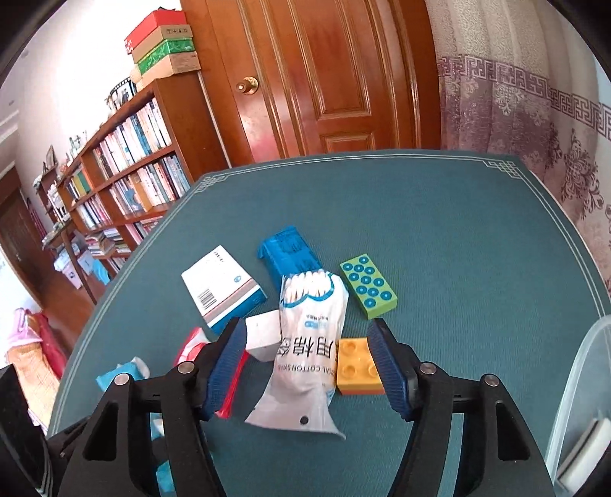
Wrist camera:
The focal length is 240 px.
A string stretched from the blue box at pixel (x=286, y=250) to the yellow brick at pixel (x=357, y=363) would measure 5.6 inches.
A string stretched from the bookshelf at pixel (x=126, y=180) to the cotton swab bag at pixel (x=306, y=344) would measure 49.5 inches.
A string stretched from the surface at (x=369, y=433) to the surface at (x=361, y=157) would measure 17.0 inches.
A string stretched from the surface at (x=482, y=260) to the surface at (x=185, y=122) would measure 35.8 inches.
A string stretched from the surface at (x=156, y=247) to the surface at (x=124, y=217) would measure 43.0 inches.
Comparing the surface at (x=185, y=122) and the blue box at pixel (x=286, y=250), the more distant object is the surface at (x=185, y=122).
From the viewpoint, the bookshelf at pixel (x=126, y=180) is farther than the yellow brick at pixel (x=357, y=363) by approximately 29.6 inches.
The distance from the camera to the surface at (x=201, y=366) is 3.0 inches.
